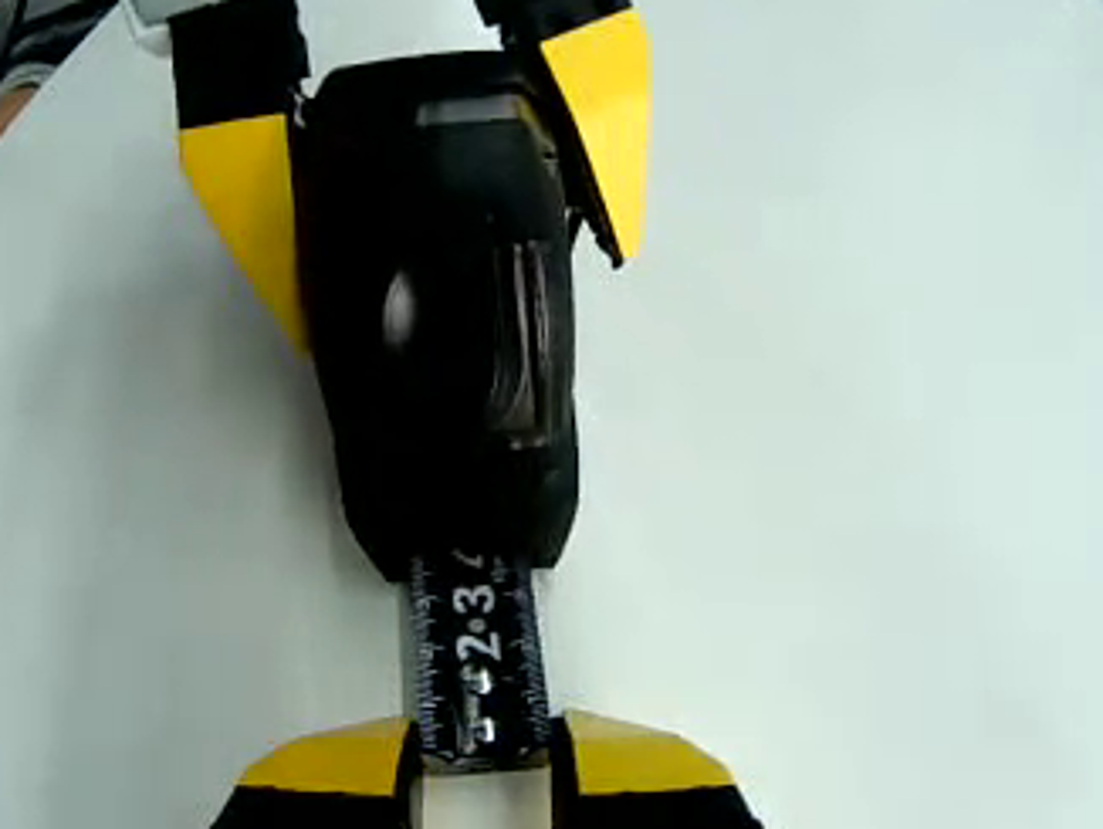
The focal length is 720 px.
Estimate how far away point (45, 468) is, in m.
0.175
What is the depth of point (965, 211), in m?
0.217
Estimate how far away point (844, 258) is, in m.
0.203
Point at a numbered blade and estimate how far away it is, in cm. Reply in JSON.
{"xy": [471, 603], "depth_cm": 12.6}
